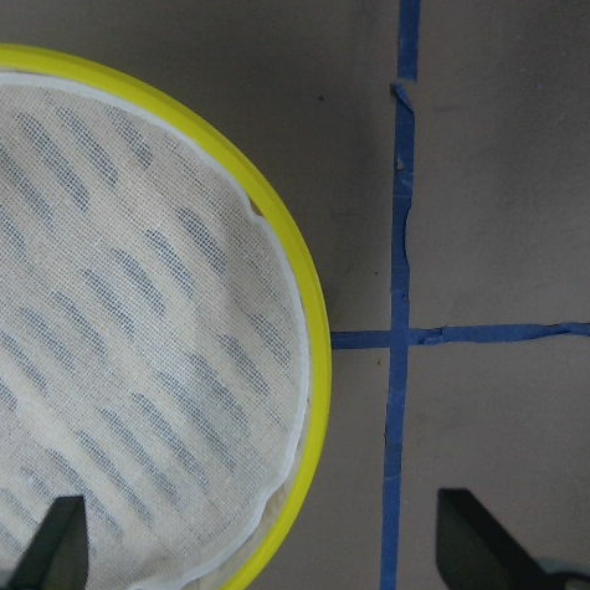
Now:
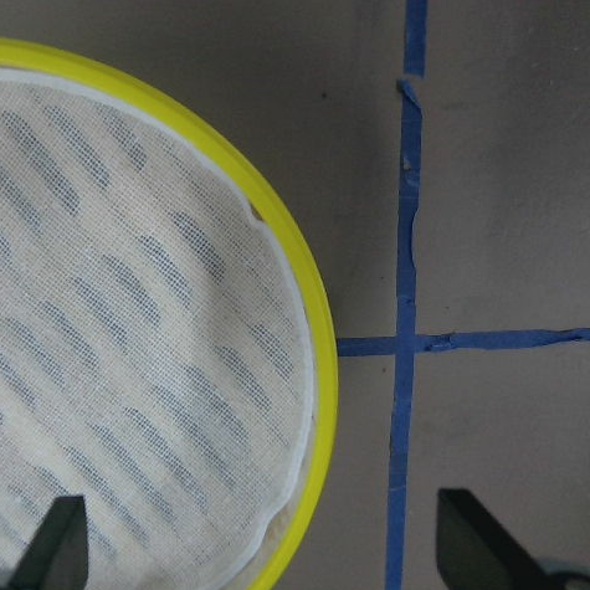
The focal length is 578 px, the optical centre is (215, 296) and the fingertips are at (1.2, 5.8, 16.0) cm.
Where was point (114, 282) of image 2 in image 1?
[122, 274]
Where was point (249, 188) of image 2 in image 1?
[248, 185]
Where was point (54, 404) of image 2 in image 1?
[64, 389]
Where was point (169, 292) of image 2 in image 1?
[173, 283]
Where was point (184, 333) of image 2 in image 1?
[187, 322]
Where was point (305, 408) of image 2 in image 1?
[301, 392]
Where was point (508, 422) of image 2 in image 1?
[499, 414]
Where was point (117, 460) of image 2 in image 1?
[124, 442]
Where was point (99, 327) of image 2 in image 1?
[108, 316]
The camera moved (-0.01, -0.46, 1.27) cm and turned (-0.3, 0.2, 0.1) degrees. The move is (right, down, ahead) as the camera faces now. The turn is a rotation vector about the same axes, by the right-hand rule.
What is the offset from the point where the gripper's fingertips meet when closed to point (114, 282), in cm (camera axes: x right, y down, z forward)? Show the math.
In image 1: (122, 274)
Lens distortion: small
Corrected for the turn = (122, 274) rotated by (0.3, -0.2, -0.1) degrees = (120, 271)
Parallax in y = 271 - 282 = -11 px
Pixels from centre = 271 - 296 = -25 px
Depth = (focal length × move down - pixels from centre × move ahead) / parallax = (578 × (-0.46) - (-25) × 1.27) / (-11) = (-265.88 - (-31.75)) / (-11) = -234.13 / (-11) = 21.3 cm
Right of the camera = (x - centre x) × depth / focal length = (114 - 215) × 21.3 / 578 = -3.7 cm
Down from the camera = (y - centre y) × depth / focal length = (282 - 296) × 21.3 / 578 = -0.5 cm
From the fingertips = (right, down, depth) - fingertips = (-3.7, -0.5, 21.3) - (1.2, 5.8, 16.0) = (-4.9, -6.3, 5.3) cm
Is that point where the fingertips would close? no
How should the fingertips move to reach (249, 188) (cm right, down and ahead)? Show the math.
In image 1: (248, 185)
Lens distortion: small
Corrected for the turn = (248, 185) rotated by (0.3, -0.2, -0.1) degrees = (246, 182)
Parallax in y = 182 - 188 = -6 px, too small to triangulate
Depth ≈ 16.4 cm
Right of the camera = (x - centre x) × depth / focal length = (249 - 215) × 16.4 / 578 = 1.0 cm
Down from the camera = (y - centre y) × depth / focal length = (188 - 296) × 16.4 / 578 = -3.1 cm
From the fingertips = (right, down, depth) - fingertips = (1.0, -3.1, 16.4) - (1.2, 5.8, 16.0) = (-0.2, -8.9, 0.4) cm
Is that point where the fingertips would close? no
